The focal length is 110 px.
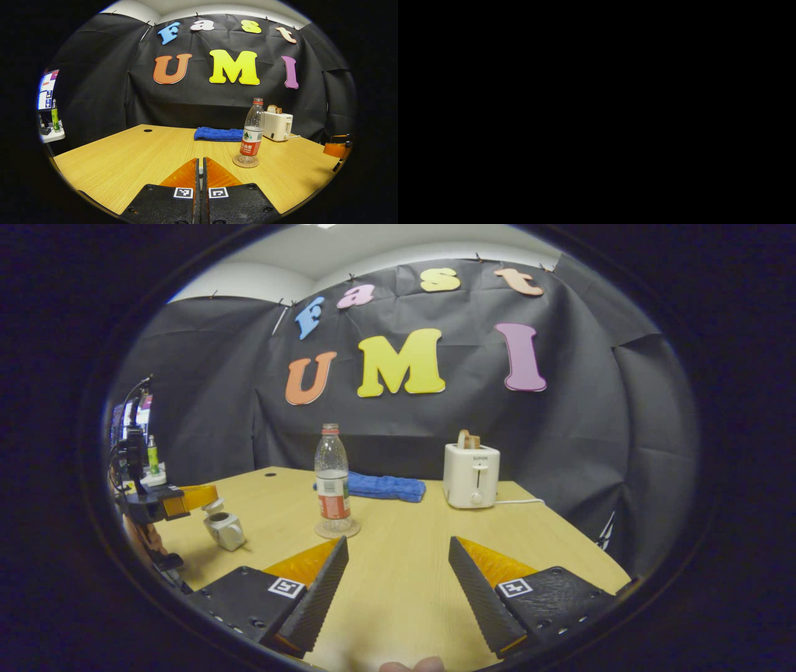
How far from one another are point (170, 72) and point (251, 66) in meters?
0.578

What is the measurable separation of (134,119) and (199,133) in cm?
60.5

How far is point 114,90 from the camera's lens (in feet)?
2.130

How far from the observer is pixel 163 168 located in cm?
23.6

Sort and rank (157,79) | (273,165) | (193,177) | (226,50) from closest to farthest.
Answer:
(193,177), (273,165), (226,50), (157,79)

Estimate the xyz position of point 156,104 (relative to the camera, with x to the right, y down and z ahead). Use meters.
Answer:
(-0.310, -0.068, 0.736)

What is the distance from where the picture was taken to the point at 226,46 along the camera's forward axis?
644mm

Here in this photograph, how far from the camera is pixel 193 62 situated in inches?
27.62

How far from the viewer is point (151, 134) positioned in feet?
1.717

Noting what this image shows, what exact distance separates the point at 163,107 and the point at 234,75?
1.765 feet

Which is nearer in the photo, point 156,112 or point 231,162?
point 231,162

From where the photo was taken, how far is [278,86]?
0.558 m

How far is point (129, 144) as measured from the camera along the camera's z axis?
357mm

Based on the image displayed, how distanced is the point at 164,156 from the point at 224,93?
523 mm

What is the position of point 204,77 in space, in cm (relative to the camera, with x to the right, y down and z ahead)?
(3.4, -26.4, 67.8)

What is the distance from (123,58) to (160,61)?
0.373 metres

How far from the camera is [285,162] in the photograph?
22.8 centimetres

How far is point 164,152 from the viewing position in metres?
0.331

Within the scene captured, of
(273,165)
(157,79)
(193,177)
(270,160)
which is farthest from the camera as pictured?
(157,79)

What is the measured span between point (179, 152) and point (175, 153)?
18 millimetres

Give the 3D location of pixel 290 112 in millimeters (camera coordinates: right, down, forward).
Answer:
(651, -2, 562)

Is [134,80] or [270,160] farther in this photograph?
[134,80]
